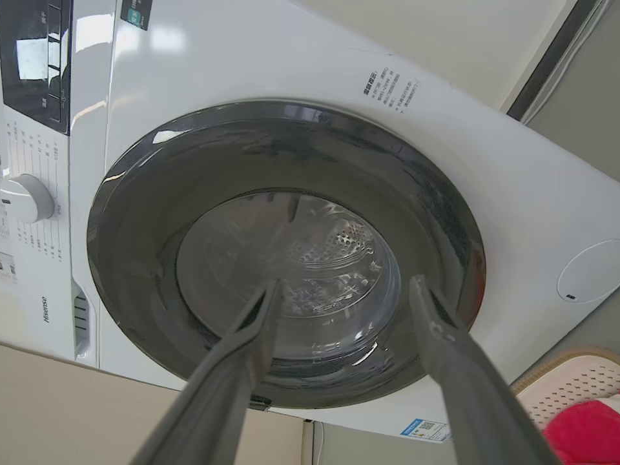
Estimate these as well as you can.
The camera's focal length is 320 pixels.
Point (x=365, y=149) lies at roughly 10.4 in from the camera.
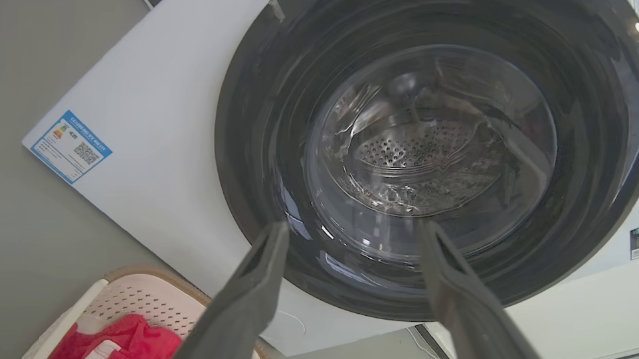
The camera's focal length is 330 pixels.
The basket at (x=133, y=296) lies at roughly 16.3 in from the camera.
